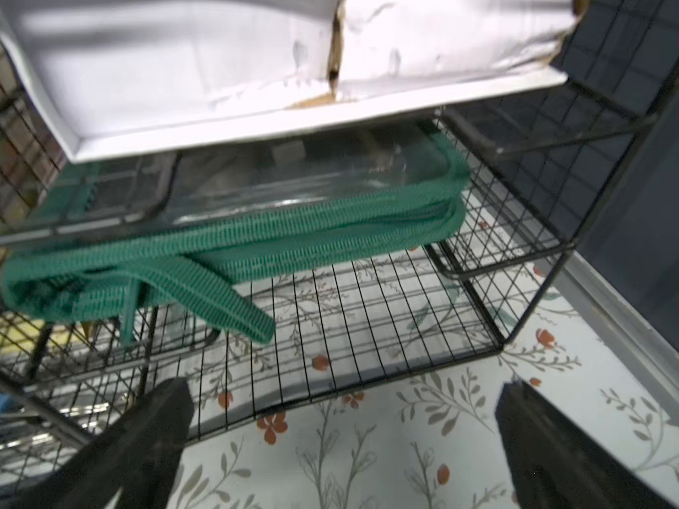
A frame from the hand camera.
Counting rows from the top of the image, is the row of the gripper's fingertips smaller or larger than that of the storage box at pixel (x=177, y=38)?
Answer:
The row number is larger for the gripper's fingertips.
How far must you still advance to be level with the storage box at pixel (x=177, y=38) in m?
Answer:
Close to 0.031 m.
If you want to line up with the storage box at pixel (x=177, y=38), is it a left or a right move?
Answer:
The storage box at pixel (x=177, y=38)? left.
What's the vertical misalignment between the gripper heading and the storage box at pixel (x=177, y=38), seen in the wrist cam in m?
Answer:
About 0.087 m up.
